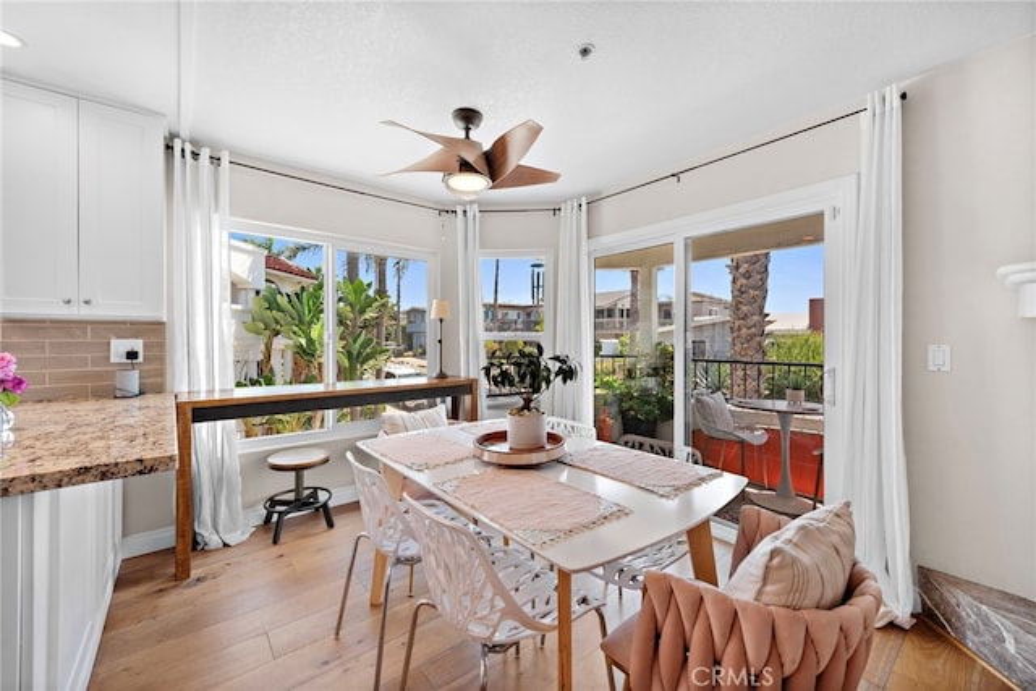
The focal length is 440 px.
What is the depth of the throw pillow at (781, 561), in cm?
89.8
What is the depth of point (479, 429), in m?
2.48
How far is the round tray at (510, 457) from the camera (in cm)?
184.3
